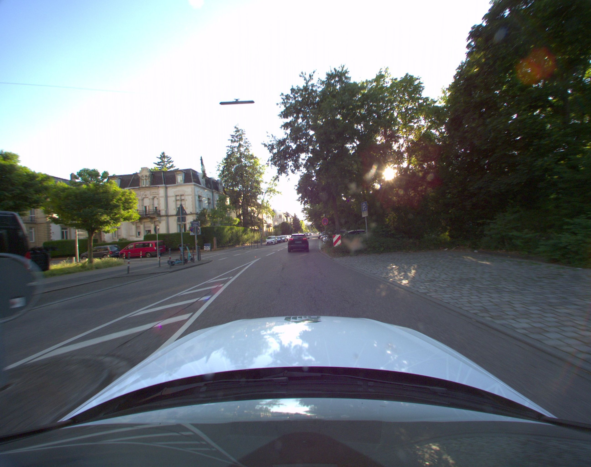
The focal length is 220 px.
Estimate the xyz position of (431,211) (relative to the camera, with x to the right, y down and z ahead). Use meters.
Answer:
(8.24, -1.29, 13.83)

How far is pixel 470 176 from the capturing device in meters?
11.4

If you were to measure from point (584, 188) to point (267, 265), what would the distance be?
12.0 m

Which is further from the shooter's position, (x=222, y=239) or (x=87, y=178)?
(x=87, y=178)

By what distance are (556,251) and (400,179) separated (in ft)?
25.8

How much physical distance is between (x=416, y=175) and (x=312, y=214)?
44675 mm

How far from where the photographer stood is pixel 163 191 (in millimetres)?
35294

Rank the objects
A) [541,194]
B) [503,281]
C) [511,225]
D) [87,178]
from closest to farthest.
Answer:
[503,281]
[511,225]
[541,194]
[87,178]

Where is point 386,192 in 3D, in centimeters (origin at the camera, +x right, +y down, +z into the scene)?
(566, -258, 1442)

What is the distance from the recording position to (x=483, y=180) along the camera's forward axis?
10.7m

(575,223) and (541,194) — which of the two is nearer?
(575,223)

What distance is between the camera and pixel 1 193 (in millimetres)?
9372

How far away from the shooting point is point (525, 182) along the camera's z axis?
10.1m

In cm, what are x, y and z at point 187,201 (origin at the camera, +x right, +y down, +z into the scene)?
(-1802, -484, 3539)

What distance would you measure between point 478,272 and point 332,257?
7.75 metres

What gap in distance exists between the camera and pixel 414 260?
33.7 ft

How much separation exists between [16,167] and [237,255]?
41.5 feet

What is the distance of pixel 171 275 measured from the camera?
9923mm

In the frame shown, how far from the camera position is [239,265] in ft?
36.7

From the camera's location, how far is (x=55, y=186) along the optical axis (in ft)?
38.0

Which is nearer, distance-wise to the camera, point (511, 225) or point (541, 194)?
point (511, 225)

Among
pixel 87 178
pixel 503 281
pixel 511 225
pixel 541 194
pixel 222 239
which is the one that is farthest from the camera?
pixel 87 178

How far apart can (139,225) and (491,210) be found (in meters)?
43.3
